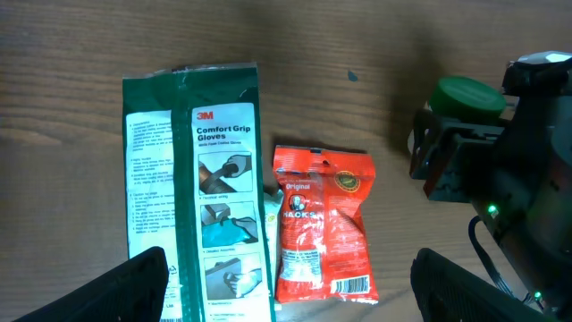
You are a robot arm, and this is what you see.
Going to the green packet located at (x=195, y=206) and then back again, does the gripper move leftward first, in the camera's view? yes
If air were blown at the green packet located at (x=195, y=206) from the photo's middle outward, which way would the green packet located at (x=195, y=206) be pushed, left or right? left
